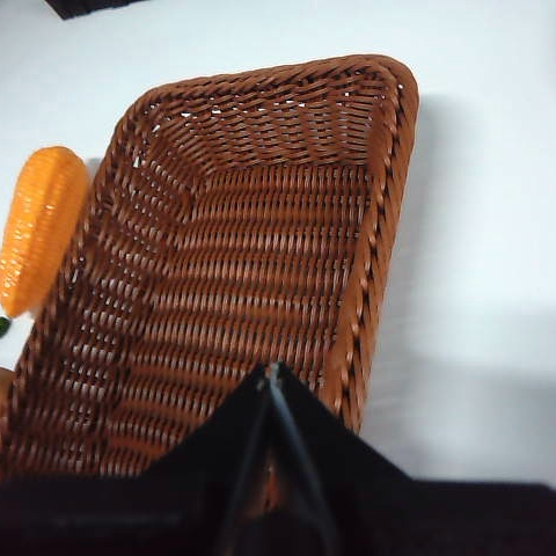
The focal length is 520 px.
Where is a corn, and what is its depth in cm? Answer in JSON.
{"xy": [55, 178], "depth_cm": 37.3}
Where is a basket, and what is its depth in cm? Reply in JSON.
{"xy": [232, 243], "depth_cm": 33.4}
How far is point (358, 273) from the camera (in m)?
0.23
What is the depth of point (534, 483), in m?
0.23
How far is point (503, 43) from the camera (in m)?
0.34
